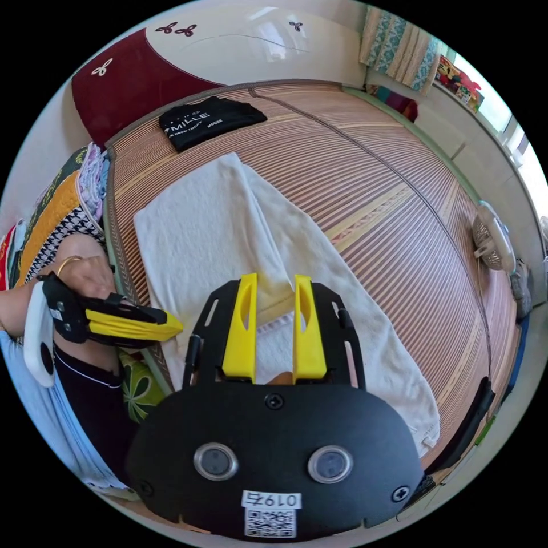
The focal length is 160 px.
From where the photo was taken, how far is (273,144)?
1.382ft

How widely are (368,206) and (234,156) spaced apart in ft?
1.181

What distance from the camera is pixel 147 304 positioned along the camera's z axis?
0.948 feet

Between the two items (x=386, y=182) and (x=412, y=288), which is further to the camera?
(x=386, y=182)

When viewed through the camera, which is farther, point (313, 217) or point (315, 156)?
point (315, 156)

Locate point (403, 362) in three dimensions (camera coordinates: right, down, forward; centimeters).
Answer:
(25.0, 16.5, 22.7)

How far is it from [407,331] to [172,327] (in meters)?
0.474

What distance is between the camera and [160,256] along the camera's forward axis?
271 millimetres

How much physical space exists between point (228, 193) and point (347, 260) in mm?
279

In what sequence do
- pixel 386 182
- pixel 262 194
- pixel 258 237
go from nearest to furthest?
pixel 258 237, pixel 262 194, pixel 386 182

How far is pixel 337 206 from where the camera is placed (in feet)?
1.133

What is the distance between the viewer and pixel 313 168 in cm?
38.4

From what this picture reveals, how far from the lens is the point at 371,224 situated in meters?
0.335

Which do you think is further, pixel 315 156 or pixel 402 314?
pixel 315 156

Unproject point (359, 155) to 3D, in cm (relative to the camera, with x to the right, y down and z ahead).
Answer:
(29.7, -43.2, 42.5)

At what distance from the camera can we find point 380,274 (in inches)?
11.98

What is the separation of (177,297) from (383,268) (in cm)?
42.2

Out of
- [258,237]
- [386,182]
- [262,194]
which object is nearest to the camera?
[258,237]

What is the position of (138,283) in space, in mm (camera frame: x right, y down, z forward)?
(-325, 15, 295)

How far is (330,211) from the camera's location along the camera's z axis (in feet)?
1.118

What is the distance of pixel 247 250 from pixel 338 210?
24.0 centimetres

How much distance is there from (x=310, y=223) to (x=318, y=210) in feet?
0.315

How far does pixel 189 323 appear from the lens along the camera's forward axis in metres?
0.250
